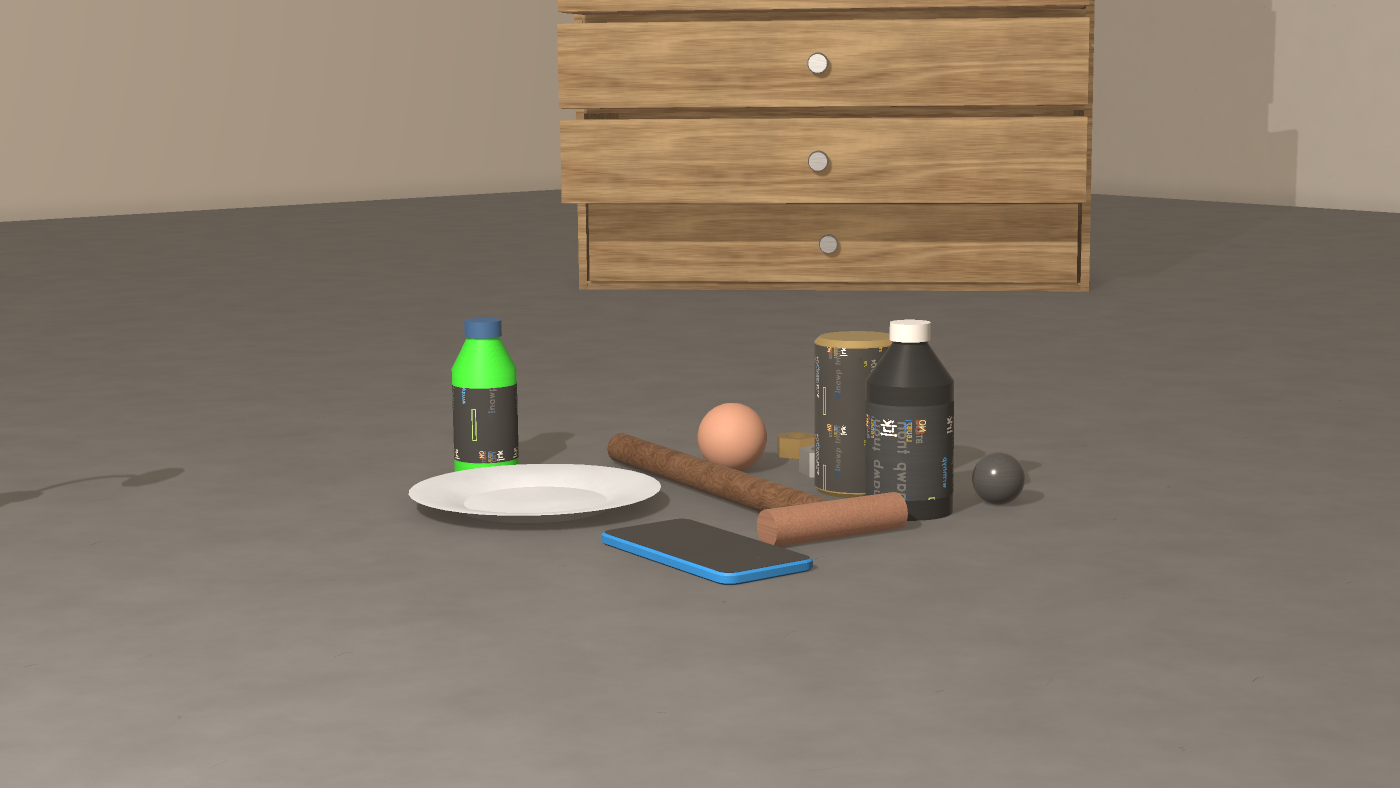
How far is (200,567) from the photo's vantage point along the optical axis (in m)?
1.422

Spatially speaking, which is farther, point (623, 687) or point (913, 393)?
point (913, 393)

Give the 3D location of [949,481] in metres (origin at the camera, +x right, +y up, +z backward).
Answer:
(0.184, -0.065, -1.552)

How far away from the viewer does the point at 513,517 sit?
60.51 inches

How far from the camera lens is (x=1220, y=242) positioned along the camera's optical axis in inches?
144.70

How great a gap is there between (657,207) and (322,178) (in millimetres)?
2033

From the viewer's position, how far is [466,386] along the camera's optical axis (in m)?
1.687

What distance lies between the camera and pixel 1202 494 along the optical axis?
1.620 m

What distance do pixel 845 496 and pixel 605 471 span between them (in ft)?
0.636

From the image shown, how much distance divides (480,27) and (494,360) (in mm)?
3507

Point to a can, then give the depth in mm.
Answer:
(843,408), 1606 mm

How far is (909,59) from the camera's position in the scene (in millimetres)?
2734

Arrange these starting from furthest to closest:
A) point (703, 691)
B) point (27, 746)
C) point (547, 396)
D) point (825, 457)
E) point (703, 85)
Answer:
point (703, 85)
point (547, 396)
point (825, 457)
point (703, 691)
point (27, 746)

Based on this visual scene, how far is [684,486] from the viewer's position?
5.478 ft

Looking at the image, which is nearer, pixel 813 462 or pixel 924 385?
pixel 924 385

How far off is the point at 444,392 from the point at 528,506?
0.581m

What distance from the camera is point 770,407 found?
2.033m

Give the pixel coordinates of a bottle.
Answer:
[484,399]

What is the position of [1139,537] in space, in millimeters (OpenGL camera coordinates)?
(309, -101, -1481)
